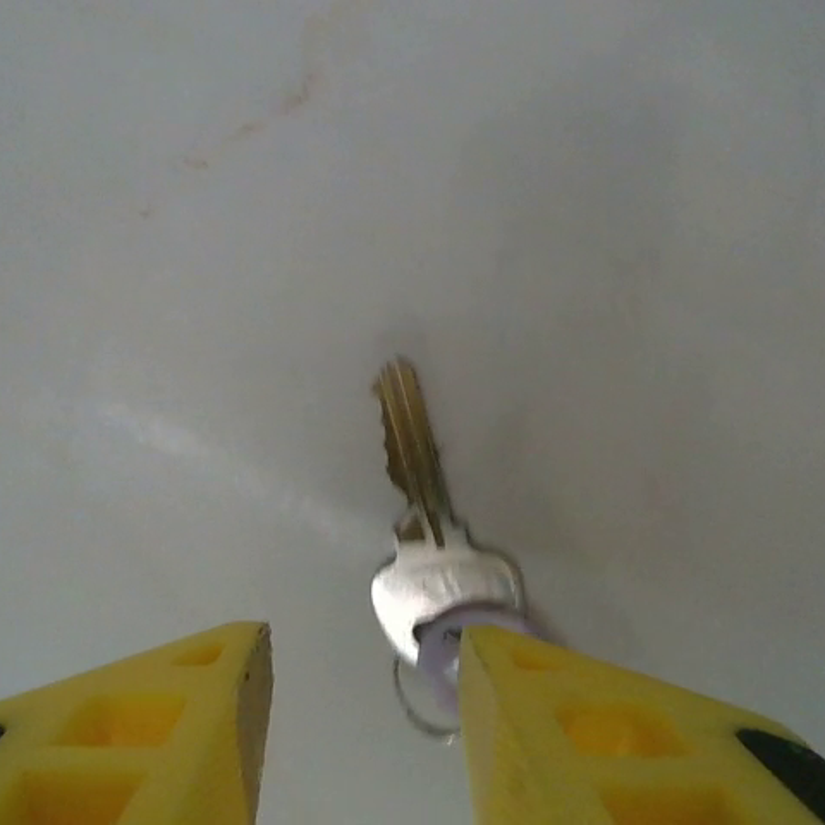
the silver key distance from fingertips: 2.4 cm
